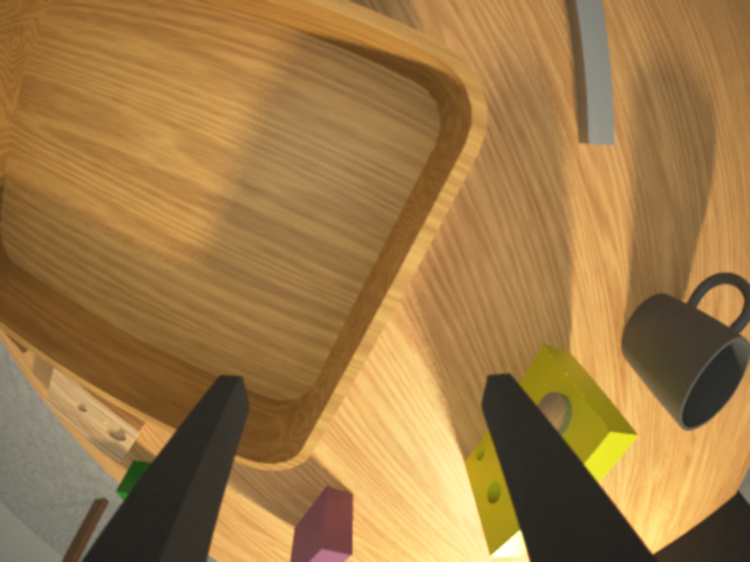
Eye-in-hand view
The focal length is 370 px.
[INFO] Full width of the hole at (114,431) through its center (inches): 1
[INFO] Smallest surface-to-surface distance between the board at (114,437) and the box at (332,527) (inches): 7
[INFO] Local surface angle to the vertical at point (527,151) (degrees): 90
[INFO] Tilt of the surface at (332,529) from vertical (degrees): 0
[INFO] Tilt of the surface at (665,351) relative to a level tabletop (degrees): 87
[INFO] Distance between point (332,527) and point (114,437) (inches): 8
